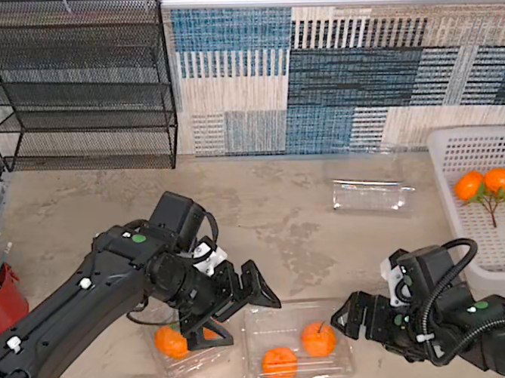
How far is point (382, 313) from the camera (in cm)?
80.0
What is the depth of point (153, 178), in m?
1.228
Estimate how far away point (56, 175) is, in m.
1.220
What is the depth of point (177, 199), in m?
0.706
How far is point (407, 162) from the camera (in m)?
1.227
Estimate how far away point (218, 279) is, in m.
0.761
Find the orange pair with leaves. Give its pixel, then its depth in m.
(491, 186), 1.118 m
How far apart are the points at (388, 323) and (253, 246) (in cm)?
37.0
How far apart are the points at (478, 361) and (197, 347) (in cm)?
35.3
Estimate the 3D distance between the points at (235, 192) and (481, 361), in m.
0.644
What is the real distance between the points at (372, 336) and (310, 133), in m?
0.565
